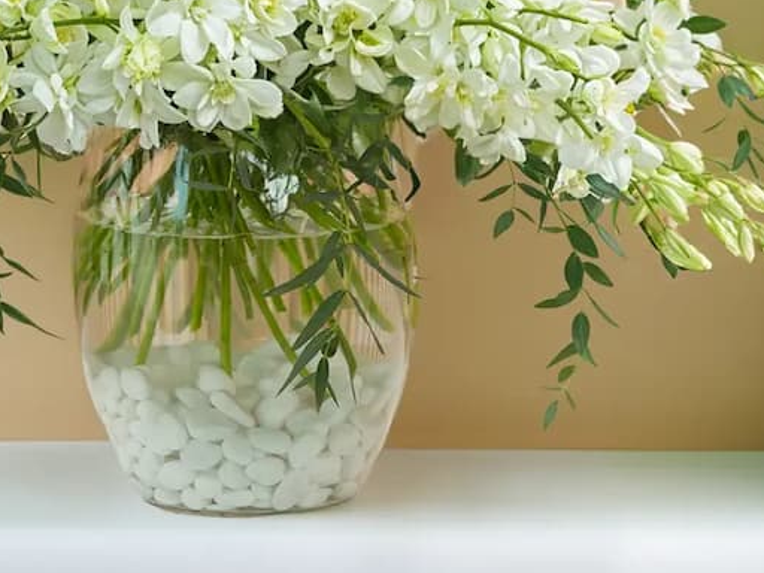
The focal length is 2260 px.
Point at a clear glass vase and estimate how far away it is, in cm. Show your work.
Pixel: (242, 324)
Edges: (182, 136), (299, 506)
Apparent span = √((299 − 182)² + (506 − 136)²) = 388 px
Physical span ≈ 24.8 cm
Depth = focal length × physical span / apparent span = 2260 × 24.8 / 388 = 144.5 cm
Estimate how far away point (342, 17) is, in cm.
131.9
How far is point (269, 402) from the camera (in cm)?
143.4
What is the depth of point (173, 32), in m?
1.292
